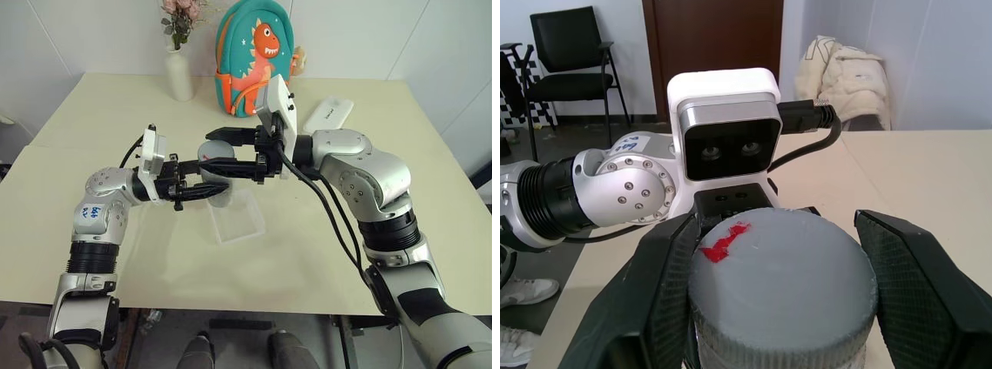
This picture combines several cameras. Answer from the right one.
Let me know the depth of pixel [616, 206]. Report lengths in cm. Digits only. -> 23.9
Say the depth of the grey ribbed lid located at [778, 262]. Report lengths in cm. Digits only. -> 8.8
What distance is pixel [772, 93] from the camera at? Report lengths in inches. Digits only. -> 5.9
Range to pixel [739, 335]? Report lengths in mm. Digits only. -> 73
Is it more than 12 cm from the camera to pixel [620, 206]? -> yes
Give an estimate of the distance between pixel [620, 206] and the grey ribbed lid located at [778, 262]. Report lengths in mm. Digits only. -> 179
